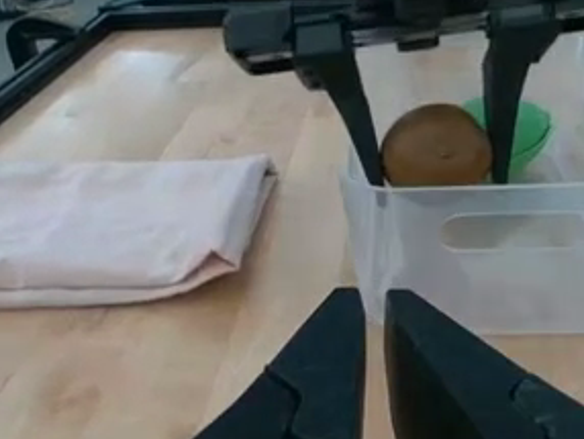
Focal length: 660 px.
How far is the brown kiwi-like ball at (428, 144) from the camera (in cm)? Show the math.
Real size: about 4.8 cm
Edge pixels: (382, 144), (489, 144)
Size in pixels = 489 - 382 = 107 px
Depth = focal length * real size / size in pixels = 660 * 4.8 / 107 = 29.6 cm
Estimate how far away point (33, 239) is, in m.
0.356
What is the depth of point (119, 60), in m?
0.641
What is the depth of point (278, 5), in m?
0.304
